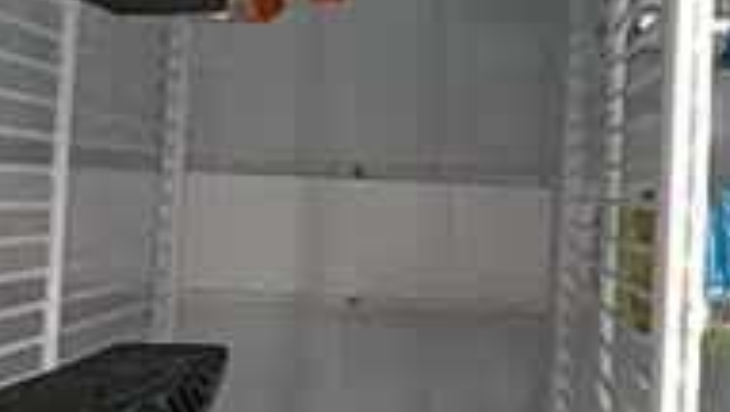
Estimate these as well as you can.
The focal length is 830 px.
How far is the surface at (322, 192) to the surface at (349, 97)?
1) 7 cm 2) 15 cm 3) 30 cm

1

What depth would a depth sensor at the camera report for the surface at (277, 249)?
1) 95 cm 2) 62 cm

2

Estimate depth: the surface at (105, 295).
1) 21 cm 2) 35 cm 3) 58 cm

3

